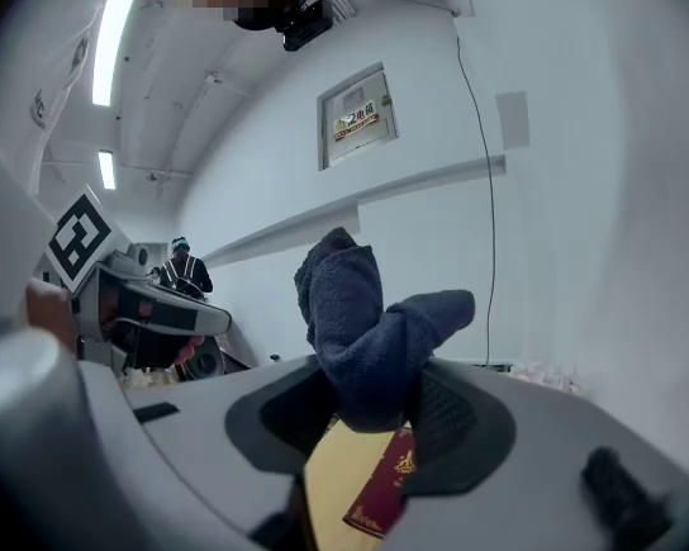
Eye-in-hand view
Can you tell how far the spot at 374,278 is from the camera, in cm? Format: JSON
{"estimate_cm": 10.6}
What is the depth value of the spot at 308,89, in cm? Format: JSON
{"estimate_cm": 99.1}
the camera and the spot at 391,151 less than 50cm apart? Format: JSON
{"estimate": false}
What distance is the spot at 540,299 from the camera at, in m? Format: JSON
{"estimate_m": 0.458}
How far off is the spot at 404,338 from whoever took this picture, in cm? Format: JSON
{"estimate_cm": 8.2}
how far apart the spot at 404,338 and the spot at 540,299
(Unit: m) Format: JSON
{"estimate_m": 0.737}
